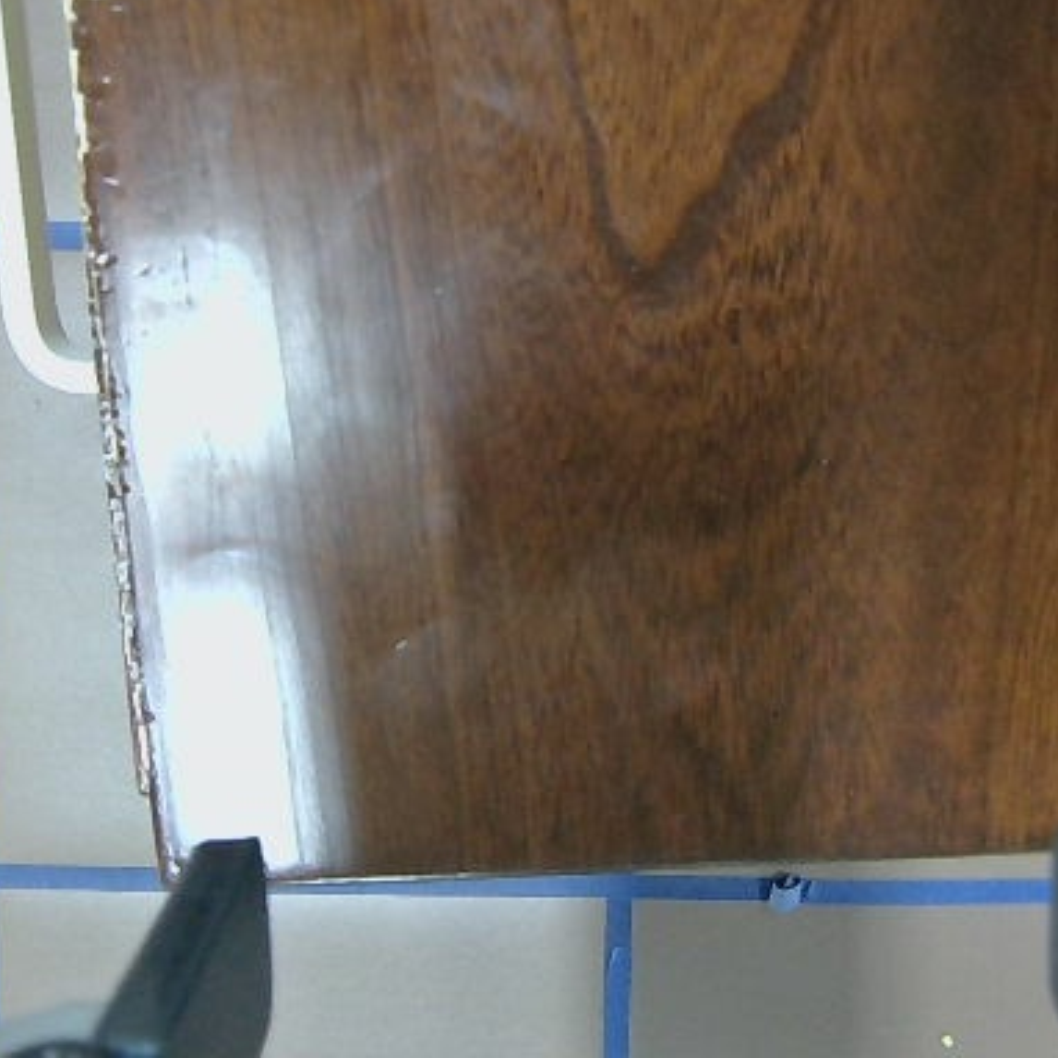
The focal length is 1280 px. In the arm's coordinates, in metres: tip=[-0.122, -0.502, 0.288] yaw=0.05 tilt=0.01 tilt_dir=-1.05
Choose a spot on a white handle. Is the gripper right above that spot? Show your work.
White handle: at (48, 353)
Where the gripper would land: (617, 650)
Gap right in the picture: about -0.122 m
Gap up in the picture: about 0.054 m
Picture right, in the arm's axes = (cos(yaw), sin(yaw)) = (cos(0.05), sin(0.05)) = (0.999, 0.050)
Picture up, in the arm's axes = (-sin(yaw), cos(yaw)) = (-0.050, 0.999)
Move = gap right * picture right + gap up * picture up = -0.122 * (0.999, 0.050) + 0.054 * (-0.050, 0.999) = (-0.125, 0.048) m
New position = tip + move = (-0.122, -0.502) + (-0.125, 0.048) = (-0.247, -0.454) m
Length of the move = sqrt((-0.125)^2 + 0.048^2) = 0.134 m
Lined up (within 0.02 m)? 0.134 >= 0.02, so no
